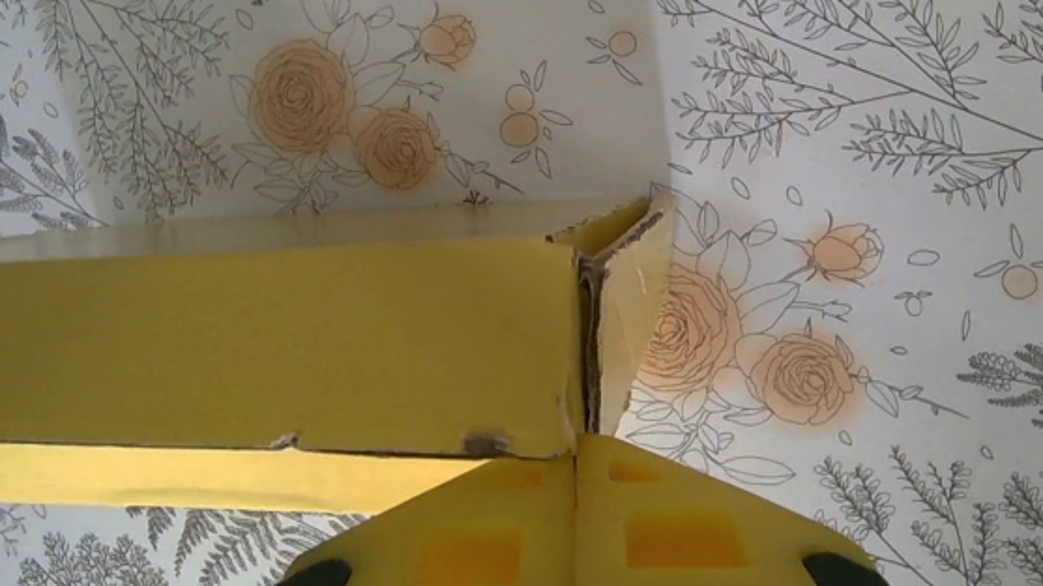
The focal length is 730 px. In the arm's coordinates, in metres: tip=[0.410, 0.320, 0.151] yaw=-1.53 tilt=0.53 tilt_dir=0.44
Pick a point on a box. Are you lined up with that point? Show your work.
Box: pixel (328, 364)
Where the gripper would land: (667, 332)
Gap right in the picture ≈ -0.027 m
Gap up in the picture ≈ 0.016 m (measured in the arm's xy plane; from this camera angle, the point appears below the landing spot)
Picture right, in the arm's axes = (cos(yaw), sin(yaw)) = (cos(-1.53), sin(-1.53)) = (0.041, -0.999)
Picture up, in the arm's axes = (-sin(yaw), cos(yaw)) = (0.999, 0.041)
Move = gap right × picture right + gap up × picture up = -0.027 × (0.041, -0.999) + 0.016 × (0.999, 0.041) = (0.015, 0.028) m
New position = tip + move = (0.410, 0.320) + (0.015, 0.028) = (0.425, 0.348) m
Distance to move = √(0.015² + 0.028²) = 0.032 m
Lined up (within 0.02 m)? 0.032 ≥ 0.02, so no
